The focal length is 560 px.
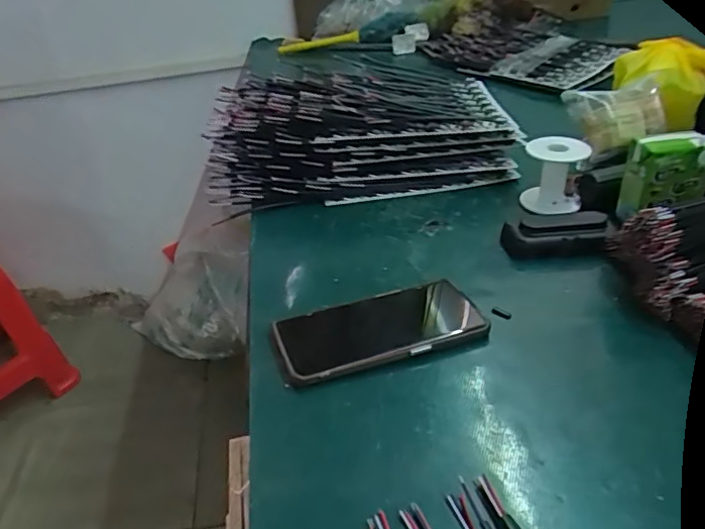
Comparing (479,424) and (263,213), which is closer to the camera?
(479,424)

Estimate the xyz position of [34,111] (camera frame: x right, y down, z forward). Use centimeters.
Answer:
(-77.4, -37.2, 137.3)

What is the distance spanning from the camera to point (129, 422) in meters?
1.334

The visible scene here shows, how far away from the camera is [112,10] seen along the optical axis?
123.0 centimetres

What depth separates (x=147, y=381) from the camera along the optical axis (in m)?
1.433

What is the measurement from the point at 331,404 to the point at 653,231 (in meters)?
0.285

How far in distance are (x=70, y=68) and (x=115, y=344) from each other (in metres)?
0.715

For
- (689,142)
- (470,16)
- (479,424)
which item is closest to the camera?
(479,424)

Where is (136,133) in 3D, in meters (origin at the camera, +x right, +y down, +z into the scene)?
(-0.548, -0.332, 1.431)

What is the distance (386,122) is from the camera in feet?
2.128

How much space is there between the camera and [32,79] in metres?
1.318

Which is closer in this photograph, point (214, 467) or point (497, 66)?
point (497, 66)

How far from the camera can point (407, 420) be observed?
37.9 centimetres

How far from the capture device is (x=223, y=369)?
1406 mm

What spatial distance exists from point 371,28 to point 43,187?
944mm

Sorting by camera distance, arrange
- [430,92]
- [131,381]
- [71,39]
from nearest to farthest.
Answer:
1. [430,92]
2. [71,39]
3. [131,381]

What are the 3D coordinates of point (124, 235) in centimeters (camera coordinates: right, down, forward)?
(-63.5, -8.0, 157.0)

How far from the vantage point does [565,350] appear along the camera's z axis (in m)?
0.435

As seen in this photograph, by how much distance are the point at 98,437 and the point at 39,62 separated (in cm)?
87.5

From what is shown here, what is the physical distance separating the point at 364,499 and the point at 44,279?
151.4 cm

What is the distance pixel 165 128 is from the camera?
1431 mm

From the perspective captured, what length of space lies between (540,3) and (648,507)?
3.466 ft

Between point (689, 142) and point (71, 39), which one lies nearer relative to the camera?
point (689, 142)
